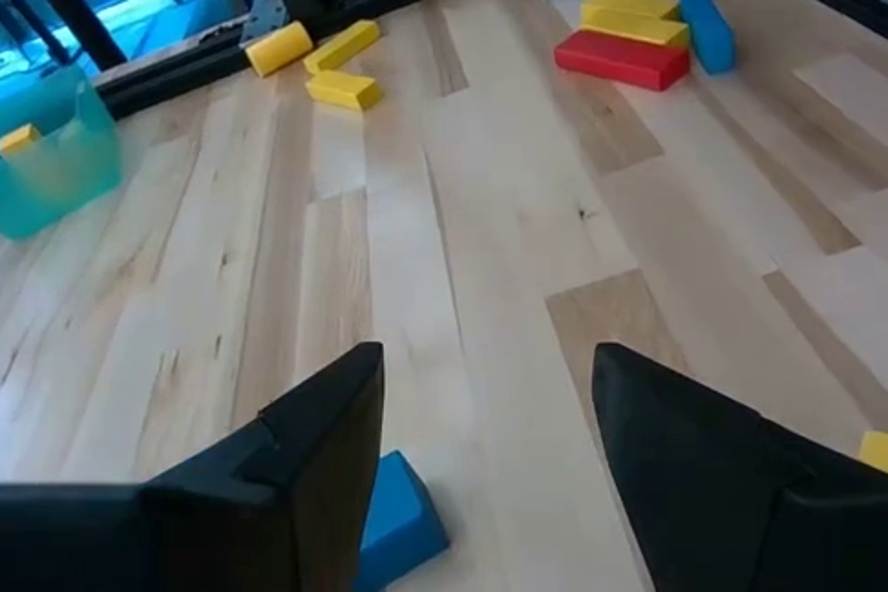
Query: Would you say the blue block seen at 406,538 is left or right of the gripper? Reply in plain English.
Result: Left, judging by the image.
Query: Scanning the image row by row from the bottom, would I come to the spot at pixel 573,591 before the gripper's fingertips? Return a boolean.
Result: True.
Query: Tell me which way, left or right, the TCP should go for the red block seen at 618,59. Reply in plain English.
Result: Should be right.
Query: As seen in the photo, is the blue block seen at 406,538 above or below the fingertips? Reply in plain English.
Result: The blue block seen at 406,538 appears below the fingertips in the photo.
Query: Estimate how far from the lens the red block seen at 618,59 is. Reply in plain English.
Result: It's 380 mm away.
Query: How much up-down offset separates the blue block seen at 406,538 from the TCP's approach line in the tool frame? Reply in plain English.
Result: Shift 98 mm down to line up.
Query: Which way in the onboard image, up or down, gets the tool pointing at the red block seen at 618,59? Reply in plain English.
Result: Camera frame says up.
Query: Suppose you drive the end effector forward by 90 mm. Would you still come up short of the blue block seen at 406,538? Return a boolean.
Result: false
